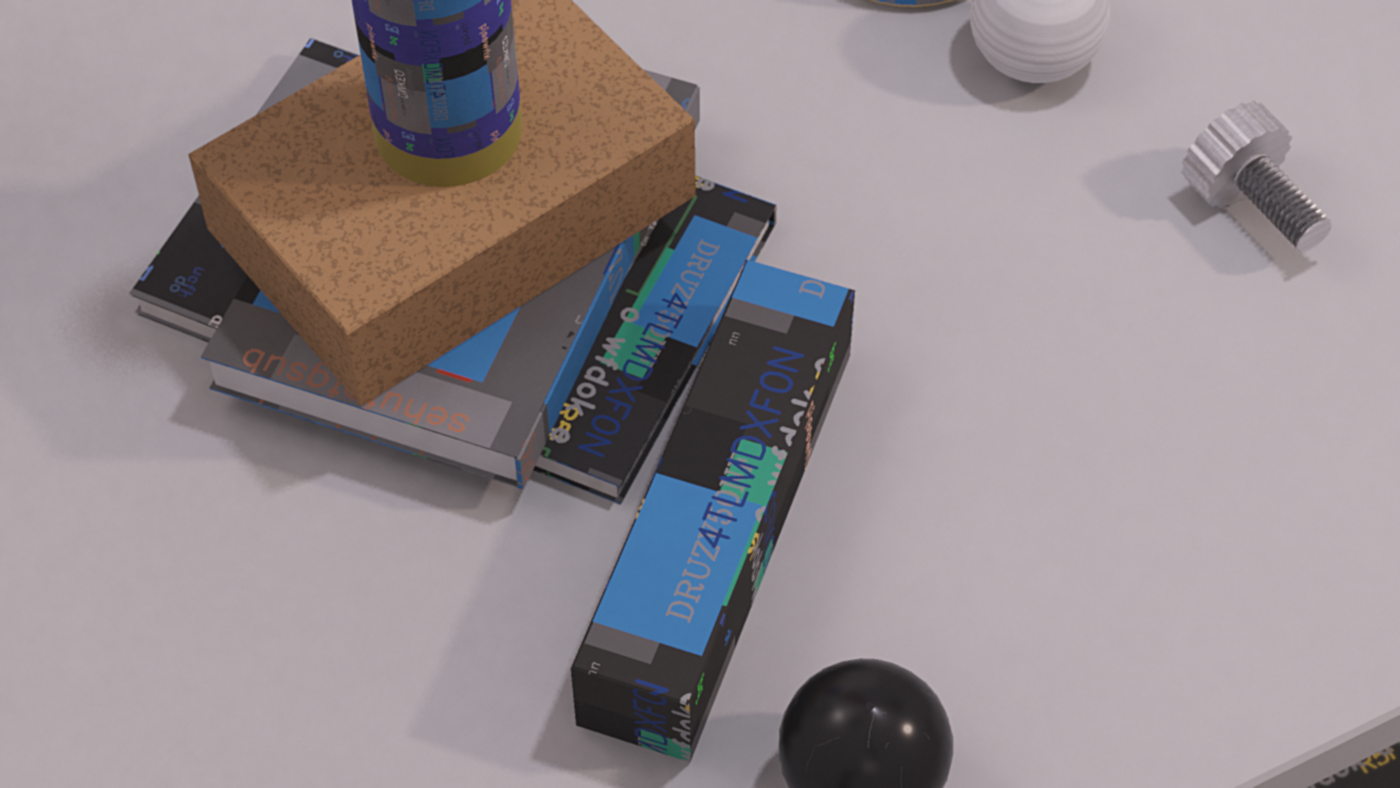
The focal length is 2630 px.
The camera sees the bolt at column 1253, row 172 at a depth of 94 centimeters.
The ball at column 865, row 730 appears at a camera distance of 79 centimeters.
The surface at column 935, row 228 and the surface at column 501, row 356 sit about 18 centimeters from each other.
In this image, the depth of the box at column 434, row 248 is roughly 86 centimeters.
